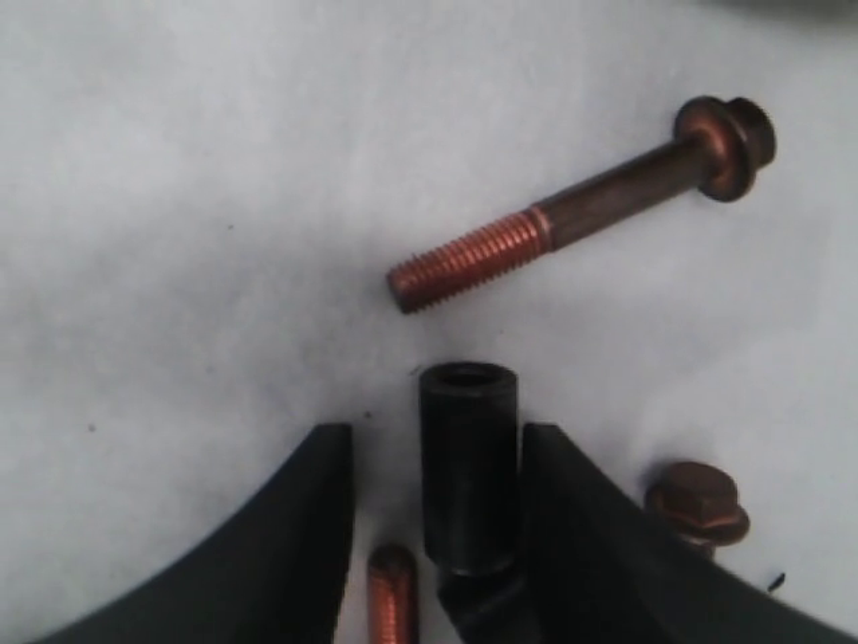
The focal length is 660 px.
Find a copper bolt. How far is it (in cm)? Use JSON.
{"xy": [716, 153], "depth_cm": 12.1}
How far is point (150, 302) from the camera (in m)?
0.108
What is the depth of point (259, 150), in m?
0.109
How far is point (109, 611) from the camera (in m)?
0.065
